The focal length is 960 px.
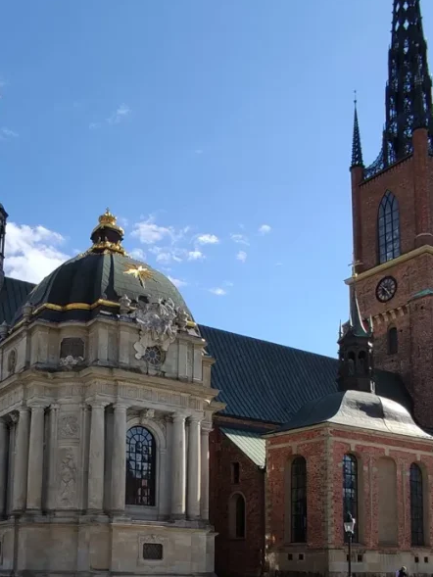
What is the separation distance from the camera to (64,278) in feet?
154

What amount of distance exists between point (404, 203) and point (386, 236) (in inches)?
123

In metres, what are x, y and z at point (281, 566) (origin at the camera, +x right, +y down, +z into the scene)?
(3.30, 14.23, 51.06)

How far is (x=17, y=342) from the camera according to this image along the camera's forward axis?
4614 centimetres

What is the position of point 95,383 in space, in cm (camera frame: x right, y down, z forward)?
(-543, 425, 4349)

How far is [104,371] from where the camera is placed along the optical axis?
43435mm

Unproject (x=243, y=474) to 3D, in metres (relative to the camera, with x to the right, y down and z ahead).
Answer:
(1.45, 10.20, 54.19)

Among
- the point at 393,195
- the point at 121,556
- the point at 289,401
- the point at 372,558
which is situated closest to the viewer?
the point at 121,556

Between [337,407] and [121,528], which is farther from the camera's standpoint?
[337,407]

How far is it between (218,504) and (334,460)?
28.1 feet

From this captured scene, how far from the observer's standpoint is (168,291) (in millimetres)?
48666

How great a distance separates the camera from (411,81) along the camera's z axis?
79.5 meters

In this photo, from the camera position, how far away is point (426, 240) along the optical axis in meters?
71.1

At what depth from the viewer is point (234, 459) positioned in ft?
180

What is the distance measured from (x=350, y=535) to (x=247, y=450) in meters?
20.5

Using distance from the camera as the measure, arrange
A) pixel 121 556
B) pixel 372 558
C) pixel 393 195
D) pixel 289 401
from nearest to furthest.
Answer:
pixel 121 556 → pixel 372 558 → pixel 289 401 → pixel 393 195

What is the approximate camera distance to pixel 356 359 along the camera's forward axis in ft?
193

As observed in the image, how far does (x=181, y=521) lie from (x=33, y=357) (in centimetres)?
1007

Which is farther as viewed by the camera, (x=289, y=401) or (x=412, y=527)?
(x=289, y=401)

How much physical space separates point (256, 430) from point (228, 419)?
2351mm

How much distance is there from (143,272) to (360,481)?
51.8ft

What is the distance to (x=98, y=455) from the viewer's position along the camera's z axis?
42829mm

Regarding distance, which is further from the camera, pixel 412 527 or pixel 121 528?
pixel 412 527
